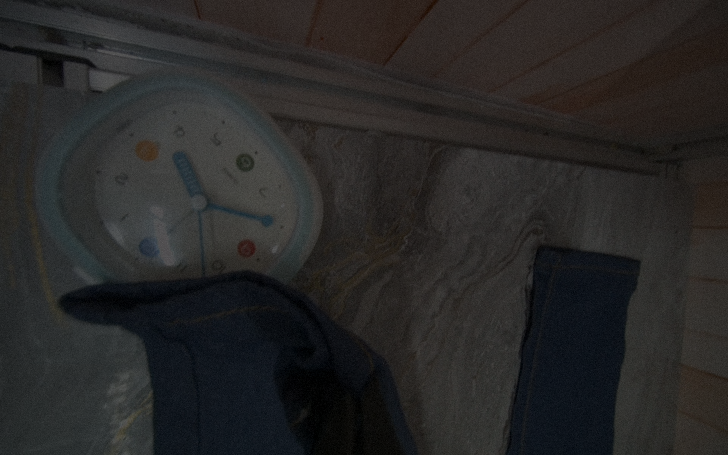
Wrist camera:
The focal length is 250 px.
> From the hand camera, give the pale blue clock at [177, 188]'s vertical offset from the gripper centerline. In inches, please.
up by 2
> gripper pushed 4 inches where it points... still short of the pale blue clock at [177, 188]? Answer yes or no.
no
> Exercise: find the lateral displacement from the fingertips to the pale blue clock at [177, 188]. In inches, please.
left by 3
